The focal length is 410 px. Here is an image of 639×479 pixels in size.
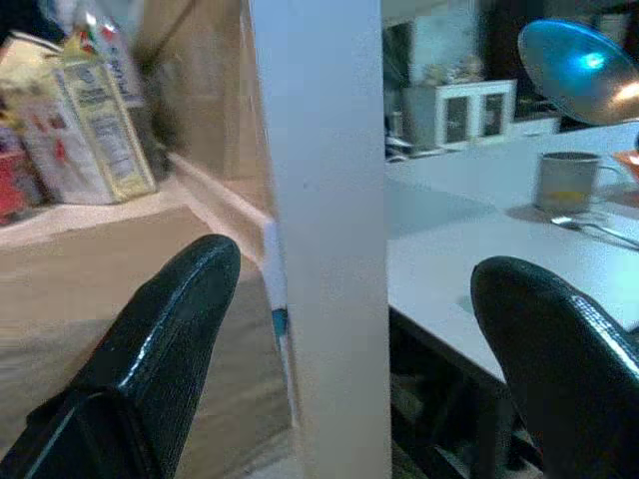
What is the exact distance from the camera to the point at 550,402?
0.244ft

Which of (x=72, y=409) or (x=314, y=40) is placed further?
(x=314, y=40)

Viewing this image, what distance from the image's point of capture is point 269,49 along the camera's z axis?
0.818ft

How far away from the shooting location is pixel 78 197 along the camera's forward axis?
1.635ft

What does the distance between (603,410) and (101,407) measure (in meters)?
0.074

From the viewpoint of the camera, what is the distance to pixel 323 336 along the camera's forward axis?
0.342 metres

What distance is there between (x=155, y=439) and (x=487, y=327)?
0.073 meters

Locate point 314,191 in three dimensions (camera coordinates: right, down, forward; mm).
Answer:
(-10, -37, 296)

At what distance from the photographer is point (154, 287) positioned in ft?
0.242

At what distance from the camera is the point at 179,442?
0.073m

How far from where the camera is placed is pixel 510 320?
87 millimetres

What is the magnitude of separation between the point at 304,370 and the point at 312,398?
35 mm

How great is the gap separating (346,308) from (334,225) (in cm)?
7.8

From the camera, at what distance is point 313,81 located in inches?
10.66

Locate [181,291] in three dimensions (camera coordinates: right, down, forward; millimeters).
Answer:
(-26, 9, 73)

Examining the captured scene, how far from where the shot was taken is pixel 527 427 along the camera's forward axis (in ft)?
0.269

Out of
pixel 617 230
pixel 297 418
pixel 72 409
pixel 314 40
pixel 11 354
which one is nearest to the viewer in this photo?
pixel 72 409

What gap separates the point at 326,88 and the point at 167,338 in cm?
24.5

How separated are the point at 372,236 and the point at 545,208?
0.426 metres

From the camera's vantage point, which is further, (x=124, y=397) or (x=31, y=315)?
(x=31, y=315)

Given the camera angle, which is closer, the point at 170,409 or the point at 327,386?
the point at 170,409

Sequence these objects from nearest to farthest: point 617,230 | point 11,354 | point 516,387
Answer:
1. point 516,387
2. point 11,354
3. point 617,230

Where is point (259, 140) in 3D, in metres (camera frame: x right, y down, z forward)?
(-0.045, -0.067, 0.265)
